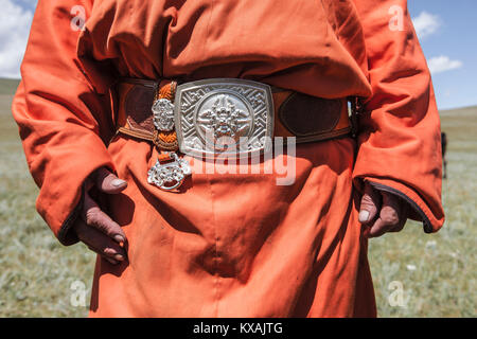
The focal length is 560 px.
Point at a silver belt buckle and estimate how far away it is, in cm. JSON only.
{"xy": [224, 118], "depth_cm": 74.9}
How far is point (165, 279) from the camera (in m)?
0.769
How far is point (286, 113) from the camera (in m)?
0.773
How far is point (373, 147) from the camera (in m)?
0.820
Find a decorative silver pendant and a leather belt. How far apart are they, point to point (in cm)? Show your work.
Decorative silver pendant: at (169, 173), depth: about 76.6 cm
Leather belt: at (221, 119), depth: about 74.9 cm
Gap in the image plane: about 10.2 cm
Depth gap = 76.6 - 74.9 = 1.7 cm
Straight-line distance = sqrt(gap in the image plane^2 + depth gap^2) = sqrt(10.2^2 + 1.7^2) = 10.3 cm
